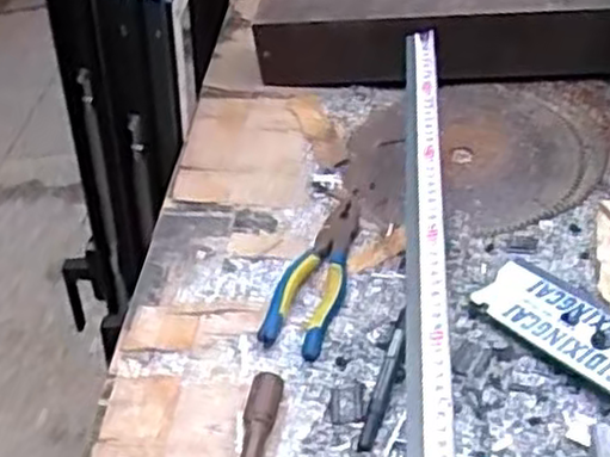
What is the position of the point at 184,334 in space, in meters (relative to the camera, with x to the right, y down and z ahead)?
(-0.098, 0.087, 0.727)

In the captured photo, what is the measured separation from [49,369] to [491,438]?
1264 mm

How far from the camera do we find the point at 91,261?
118.8 centimetres

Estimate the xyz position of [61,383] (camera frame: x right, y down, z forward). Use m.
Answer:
(-0.453, 0.291, 1.678)

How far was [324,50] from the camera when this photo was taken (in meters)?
0.961

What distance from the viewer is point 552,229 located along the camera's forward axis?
0.781 m

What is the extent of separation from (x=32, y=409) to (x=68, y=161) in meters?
0.720

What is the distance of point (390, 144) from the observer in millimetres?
894

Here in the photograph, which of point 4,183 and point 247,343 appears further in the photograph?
point 4,183

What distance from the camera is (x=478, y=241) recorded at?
78.1 cm

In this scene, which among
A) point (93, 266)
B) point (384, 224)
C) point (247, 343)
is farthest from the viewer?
point (93, 266)

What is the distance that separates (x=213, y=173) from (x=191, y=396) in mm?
277

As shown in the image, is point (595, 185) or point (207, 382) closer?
point (207, 382)

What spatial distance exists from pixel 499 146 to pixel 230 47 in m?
0.381

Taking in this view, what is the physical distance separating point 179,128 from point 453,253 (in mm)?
320

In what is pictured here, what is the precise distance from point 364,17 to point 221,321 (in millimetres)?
395

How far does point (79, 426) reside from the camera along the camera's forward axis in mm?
1601

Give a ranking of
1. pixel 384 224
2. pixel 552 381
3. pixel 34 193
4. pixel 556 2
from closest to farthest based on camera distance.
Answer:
pixel 552 381 < pixel 384 224 < pixel 556 2 < pixel 34 193

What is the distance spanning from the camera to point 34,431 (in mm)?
1606

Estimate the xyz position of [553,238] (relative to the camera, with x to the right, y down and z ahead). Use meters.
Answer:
(0.226, 0.009, 0.774)

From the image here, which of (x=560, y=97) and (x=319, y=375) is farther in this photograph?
(x=560, y=97)

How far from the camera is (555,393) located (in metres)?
0.628

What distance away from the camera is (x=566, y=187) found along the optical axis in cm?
81.9
